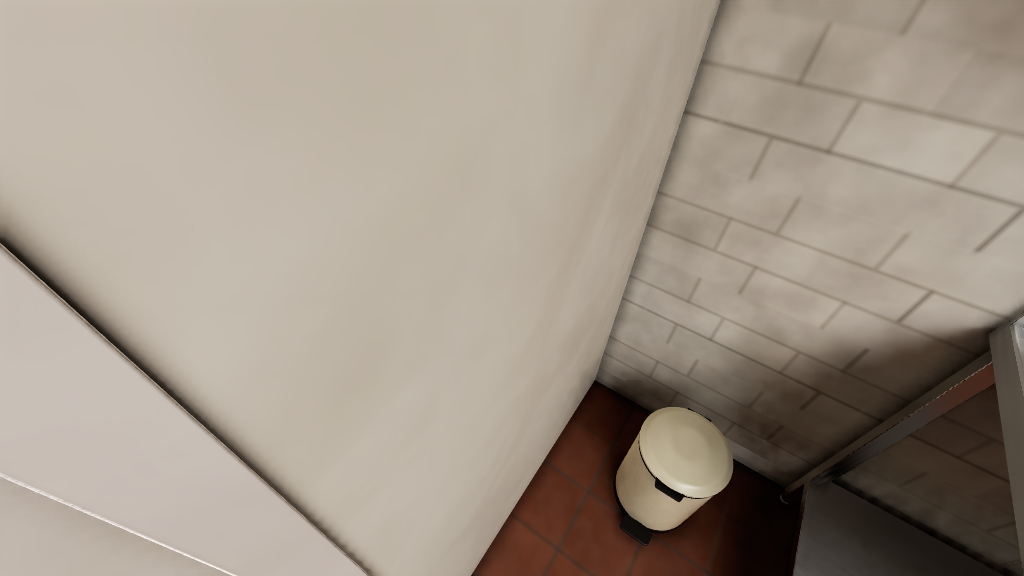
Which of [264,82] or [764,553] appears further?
[764,553]

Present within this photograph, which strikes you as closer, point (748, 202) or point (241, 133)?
point (241, 133)

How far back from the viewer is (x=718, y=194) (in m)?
0.970

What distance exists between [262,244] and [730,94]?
3.007 ft

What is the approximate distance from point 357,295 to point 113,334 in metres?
0.130

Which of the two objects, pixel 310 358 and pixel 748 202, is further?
pixel 748 202

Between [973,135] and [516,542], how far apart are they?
141.1 cm

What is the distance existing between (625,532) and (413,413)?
1.147 m

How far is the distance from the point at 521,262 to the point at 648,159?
0.465 meters

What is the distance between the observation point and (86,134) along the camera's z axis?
0.465 ft

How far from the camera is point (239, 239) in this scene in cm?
20.2

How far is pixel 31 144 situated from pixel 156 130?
0.111 ft

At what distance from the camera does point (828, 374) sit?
1.082 metres

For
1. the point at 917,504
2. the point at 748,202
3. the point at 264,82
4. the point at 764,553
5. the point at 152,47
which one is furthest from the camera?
the point at 764,553

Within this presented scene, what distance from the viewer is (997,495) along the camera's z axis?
1.015 metres

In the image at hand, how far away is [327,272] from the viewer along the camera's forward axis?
0.847 feet

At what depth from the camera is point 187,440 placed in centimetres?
21.5

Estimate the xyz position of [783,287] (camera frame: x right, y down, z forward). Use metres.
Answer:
(0.655, -0.001, 1.013)

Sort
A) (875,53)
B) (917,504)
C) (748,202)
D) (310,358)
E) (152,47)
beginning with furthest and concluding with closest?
1. (917,504)
2. (748,202)
3. (875,53)
4. (310,358)
5. (152,47)

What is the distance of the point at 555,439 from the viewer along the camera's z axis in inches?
58.78

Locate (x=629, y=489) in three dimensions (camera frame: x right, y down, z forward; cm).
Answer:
(35.7, 61.2, 127.6)

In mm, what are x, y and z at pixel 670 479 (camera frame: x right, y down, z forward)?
(410, 495, 1086)

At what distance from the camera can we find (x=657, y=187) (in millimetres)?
1034
